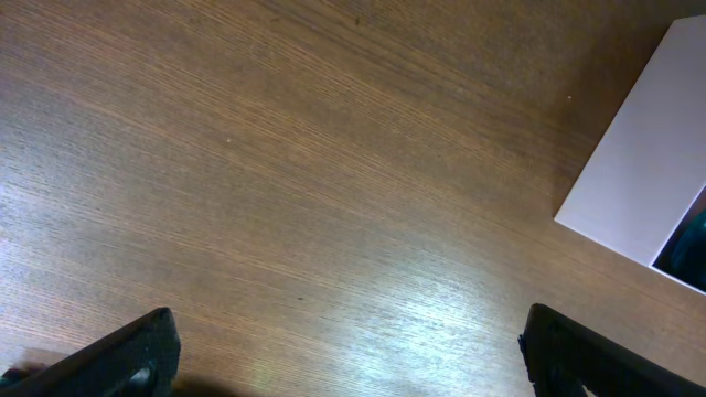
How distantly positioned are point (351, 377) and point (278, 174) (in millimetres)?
208

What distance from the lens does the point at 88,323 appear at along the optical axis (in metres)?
0.28

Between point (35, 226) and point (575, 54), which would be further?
point (575, 54)

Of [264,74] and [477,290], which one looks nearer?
[264,74]

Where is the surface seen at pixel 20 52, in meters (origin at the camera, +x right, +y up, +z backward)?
(-0.205, 0.090, -0.218)

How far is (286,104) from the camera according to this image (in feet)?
0.84

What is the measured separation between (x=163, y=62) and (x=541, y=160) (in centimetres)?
30.3

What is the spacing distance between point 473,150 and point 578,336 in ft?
0.78

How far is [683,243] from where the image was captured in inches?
9.62

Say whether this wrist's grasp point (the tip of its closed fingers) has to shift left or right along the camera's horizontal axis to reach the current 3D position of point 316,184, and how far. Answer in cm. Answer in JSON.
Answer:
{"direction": "left", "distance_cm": 2.9}

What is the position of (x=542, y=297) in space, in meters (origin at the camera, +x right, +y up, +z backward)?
(0.188, -0.098, -0.356)

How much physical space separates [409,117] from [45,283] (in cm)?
29.9

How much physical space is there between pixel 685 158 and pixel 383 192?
214 millimetres

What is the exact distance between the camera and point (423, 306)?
331 millimetres

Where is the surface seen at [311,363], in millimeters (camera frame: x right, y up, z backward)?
(-39, -150, -326)

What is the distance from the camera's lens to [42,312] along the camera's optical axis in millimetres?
267

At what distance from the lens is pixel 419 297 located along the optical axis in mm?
327

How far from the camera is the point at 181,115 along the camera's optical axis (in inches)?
9.66

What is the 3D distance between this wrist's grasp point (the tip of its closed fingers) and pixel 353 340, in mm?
251

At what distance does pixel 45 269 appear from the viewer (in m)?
0.26

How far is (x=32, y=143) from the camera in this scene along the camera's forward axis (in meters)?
0.23

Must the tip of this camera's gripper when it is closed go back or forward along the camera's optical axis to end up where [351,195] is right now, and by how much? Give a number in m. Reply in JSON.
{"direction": "forward", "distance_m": 0.191}

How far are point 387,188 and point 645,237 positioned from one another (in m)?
0.19

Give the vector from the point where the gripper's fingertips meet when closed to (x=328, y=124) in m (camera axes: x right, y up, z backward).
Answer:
(-0.019, 0.090, -0.171)

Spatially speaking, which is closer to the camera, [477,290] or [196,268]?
[196,268]
